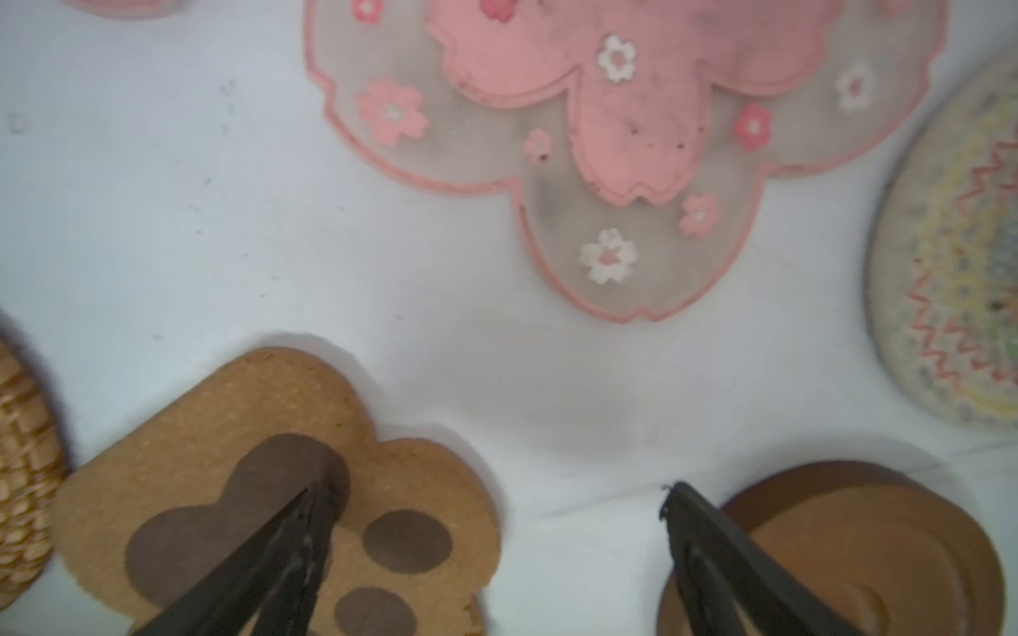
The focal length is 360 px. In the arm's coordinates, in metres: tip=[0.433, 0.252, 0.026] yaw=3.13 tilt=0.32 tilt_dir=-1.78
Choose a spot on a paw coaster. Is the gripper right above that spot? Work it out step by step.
Paw coaster: at (220, 419)
Going straight down, the gripper lands at: (489, 481)
Offset right in the picture: about -0.070 m
Offset up in the picture: about 0.022 m
Picture right, in the arm's axes = (cos(yaw), sin(yaw)) = (cos(3.13), sin(3.13)) = (-1.000, 0.012)
Picture up, in the arm's axes = (-sin(yaw), cos(yaw)) = (-0.012, -1.000)
Move = offset right * picture right + offset up * picture up = -0.070 * (-1.000, 0.012) + 0.022 * (-0.012, -1.000) = (0.070, -0.023) m
Goal = tip + move = (0.433, 0.252) + (0.070, -0.023) = (0.503, 0.229) m
Distance to move = sqrt(0.070^2 + (-0.023)^2) = 0.074 m
Lined up (within 0.02 m)? 0.074 >= 0.02, so no
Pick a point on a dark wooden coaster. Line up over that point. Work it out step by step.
Dark wooden coaster: at (859, 534)
Going straight down, the gripper lands at: (489, 481)
Offset right in the picture: about 0.111 m
Offset up in the picture: about -0.017 m
Picture right, in the arm's axes = (cos(yaw), sin(yaw)) = (cos(3.13), sin(3.13)) = (-1.000, 0.012)
Picture up, in the arm's axes = (-sin(yaw), cos(yaw)) = (-0.012, -1.000)
Move = offset right * picture right + offset up * picture up = 0.111 * (-1.000, 0.012) + (-0.017) * (-0.012, -1.000) = (-0.111, 0.018) m
Goal = tip + move = (0.433, 0.252) + (-0.111, 0.018) = (0.322, 0.270) m
Distance to move = sqrt((-0.111)^2 + 0.018^2) = 0.112 m
Already lined up (within 0.02 m)? 0.112 >= 0.02, so no
